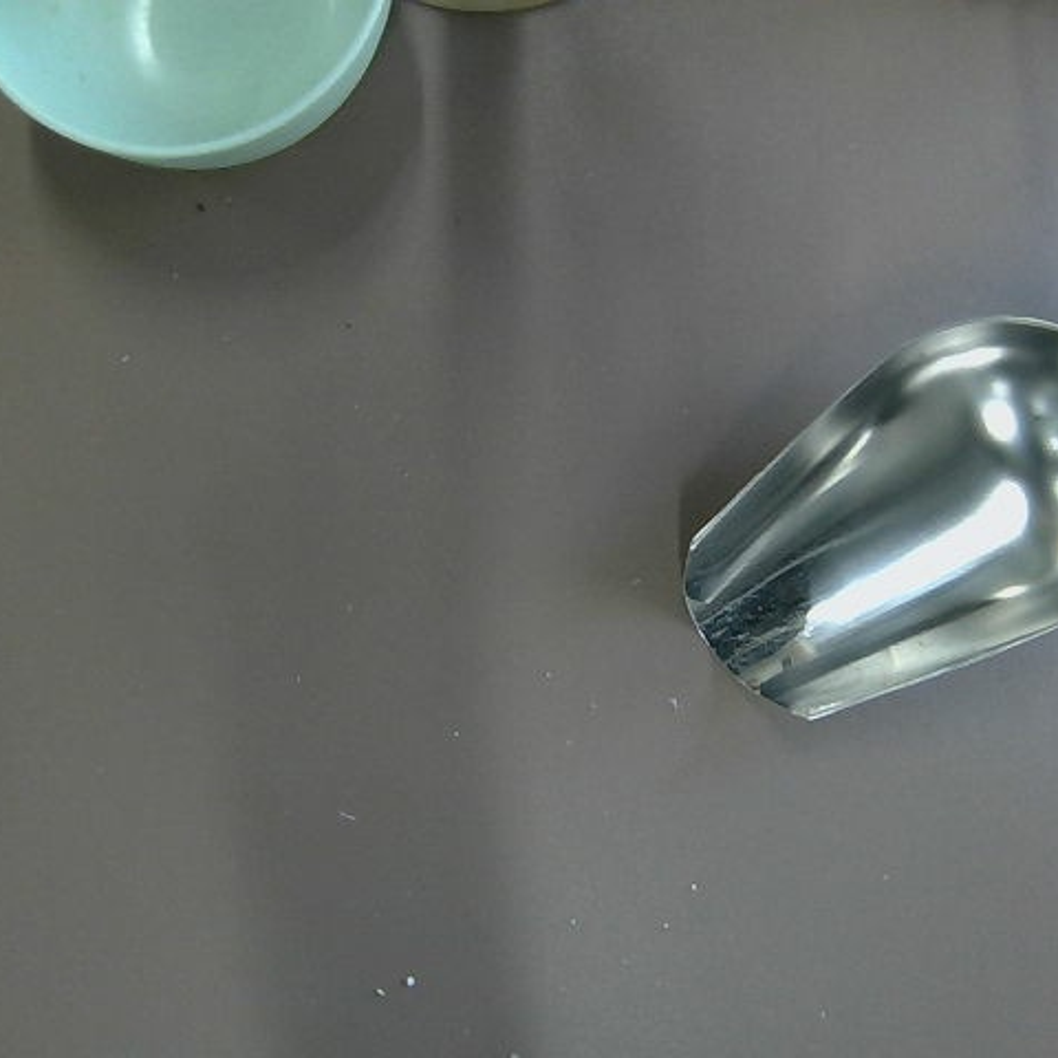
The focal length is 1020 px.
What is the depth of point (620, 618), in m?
0.348
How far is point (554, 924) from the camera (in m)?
0.349
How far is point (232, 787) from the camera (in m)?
0.352
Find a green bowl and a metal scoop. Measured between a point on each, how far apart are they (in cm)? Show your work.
Green bowl: pixel (177, 80), depth ≈ 34.5 cm
Metal scoop: pixel (924, 543), depth ≈ 32.2 cm
Offset in the image plane ≈ 29.0 cm
Depth offset = 34.5 - 32.2 = 2.3 cm
Total distance = √(offset in the image plane² + depth offset²) = √(29.0² + 2.3²) = 29.1 cm
